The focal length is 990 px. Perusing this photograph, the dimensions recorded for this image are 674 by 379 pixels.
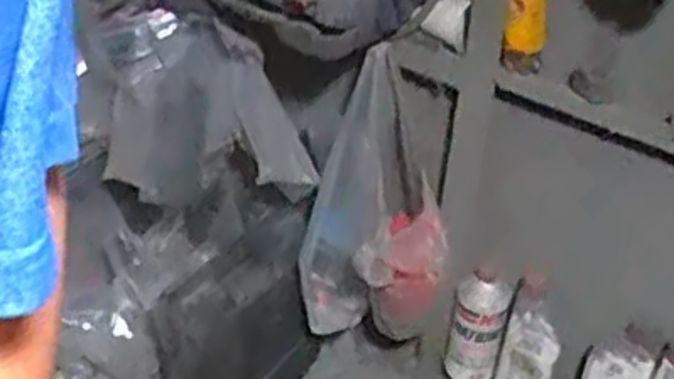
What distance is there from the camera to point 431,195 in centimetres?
138.5

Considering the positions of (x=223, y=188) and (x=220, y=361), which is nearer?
(x=220, y=361)

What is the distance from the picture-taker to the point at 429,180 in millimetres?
1383

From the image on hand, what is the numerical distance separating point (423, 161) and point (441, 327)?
0.281m

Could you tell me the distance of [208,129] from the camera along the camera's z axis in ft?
4.668

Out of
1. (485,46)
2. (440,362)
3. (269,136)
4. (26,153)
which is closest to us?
(26,153)

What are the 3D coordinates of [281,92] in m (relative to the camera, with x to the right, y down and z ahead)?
(-0.075, -0.132, 1.360)

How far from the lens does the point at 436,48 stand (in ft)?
4.243

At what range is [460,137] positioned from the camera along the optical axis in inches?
53.19

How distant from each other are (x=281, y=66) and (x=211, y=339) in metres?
0.378

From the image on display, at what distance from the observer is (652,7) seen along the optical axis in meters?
1.090

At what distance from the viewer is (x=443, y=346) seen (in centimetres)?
151.0

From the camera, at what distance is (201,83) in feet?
4.526

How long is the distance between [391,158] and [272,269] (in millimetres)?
241

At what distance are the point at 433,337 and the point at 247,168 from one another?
15.05 inches

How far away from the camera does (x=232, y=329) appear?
135.5 cm

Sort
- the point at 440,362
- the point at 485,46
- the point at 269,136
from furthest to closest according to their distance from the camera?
the point at 440,362, the point at 269,136, the point at 485,46

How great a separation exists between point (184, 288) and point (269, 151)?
22.1cm

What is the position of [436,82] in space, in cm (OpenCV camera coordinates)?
(13.3, -14.4, 132.3)

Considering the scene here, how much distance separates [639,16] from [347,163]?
45.6 centimetres

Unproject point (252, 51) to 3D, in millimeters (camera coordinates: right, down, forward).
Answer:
(-110, -181, 1315)

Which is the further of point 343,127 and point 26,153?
point 343,127

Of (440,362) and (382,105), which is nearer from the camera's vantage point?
(382,105)
